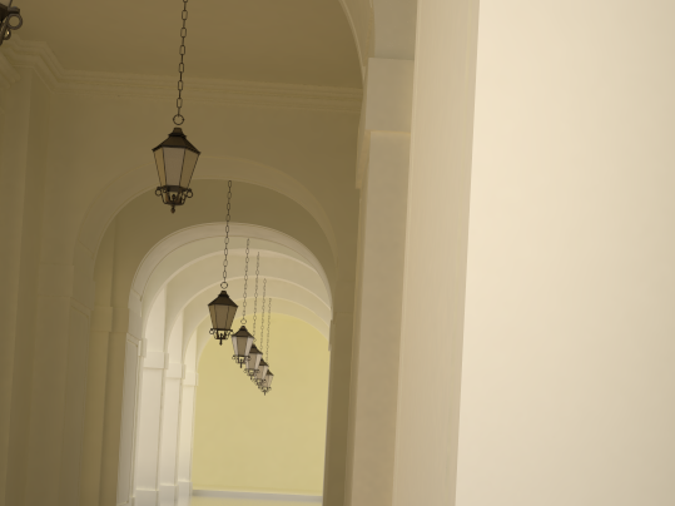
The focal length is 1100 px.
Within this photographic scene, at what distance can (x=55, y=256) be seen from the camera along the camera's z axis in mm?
14973

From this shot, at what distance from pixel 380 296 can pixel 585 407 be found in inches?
180

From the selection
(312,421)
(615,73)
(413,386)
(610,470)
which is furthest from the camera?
(312,421)

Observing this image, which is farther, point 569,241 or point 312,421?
point 312,421

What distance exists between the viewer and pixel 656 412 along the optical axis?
6.00 ft

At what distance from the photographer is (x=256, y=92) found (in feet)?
50.2

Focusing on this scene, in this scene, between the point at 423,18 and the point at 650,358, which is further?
the point at 423,18

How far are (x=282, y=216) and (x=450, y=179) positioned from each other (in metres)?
17.6

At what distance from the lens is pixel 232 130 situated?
15.3 m

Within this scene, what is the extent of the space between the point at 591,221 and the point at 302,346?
3983 centimetres

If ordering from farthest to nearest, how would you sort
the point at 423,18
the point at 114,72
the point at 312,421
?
1. the point at 312,421
2. the point at 114,72
3. the point at 423,18

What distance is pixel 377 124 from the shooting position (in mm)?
6541

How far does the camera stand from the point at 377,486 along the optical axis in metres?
6.20

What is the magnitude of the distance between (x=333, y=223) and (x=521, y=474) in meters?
13.4

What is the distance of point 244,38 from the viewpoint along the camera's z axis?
13.7m

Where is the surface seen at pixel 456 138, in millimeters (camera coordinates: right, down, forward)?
(228, -216, 2151)

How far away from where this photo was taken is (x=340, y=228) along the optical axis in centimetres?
1514

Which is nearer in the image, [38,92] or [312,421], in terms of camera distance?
[38,92]

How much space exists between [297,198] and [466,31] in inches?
561

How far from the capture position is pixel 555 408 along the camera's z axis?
1.83m

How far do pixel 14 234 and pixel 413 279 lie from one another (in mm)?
11891

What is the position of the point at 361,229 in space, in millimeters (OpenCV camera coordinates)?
(156, -143, 7227)

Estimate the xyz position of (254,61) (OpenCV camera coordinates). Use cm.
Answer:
(-105, -240, 1451)
